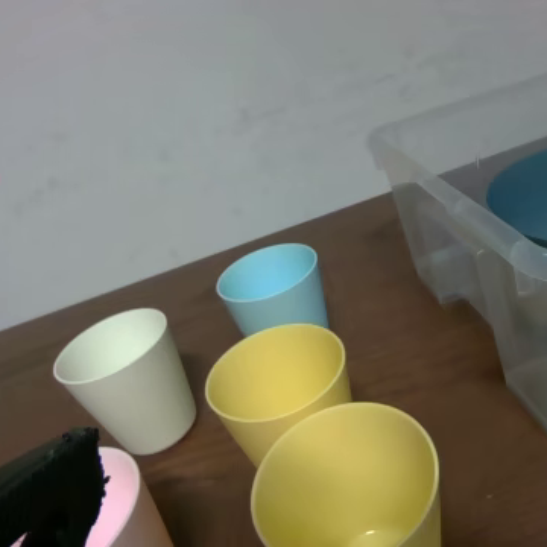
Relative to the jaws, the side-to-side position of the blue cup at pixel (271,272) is 43 mm left.
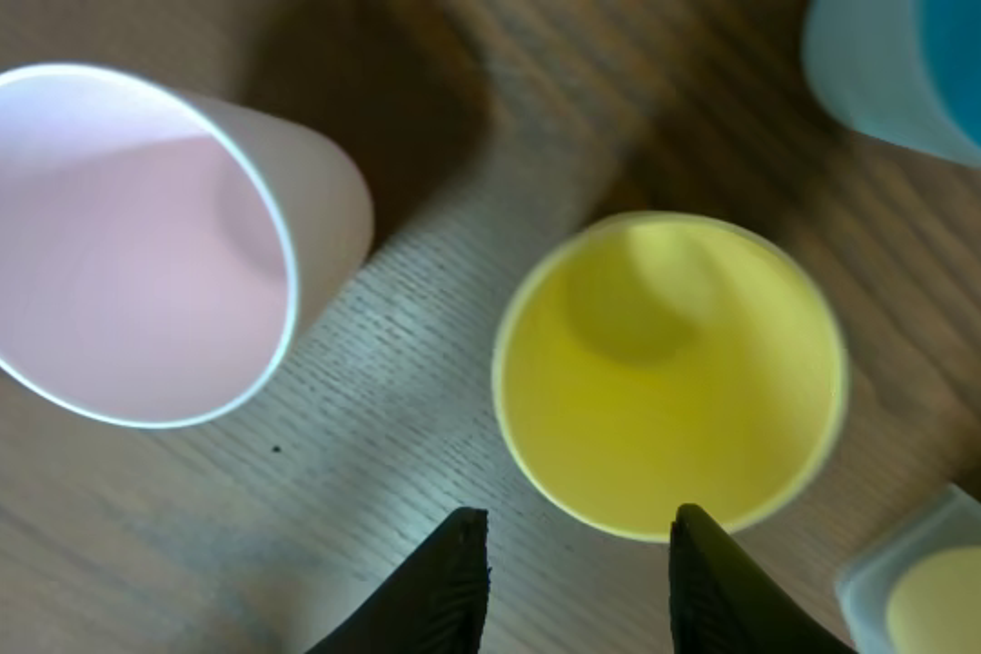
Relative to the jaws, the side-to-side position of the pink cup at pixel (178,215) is 118 mm left.
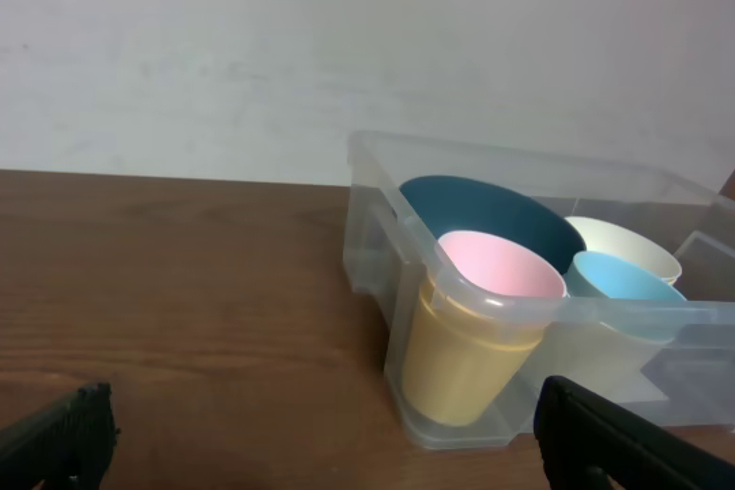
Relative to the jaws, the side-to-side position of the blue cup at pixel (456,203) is 143 mm right.
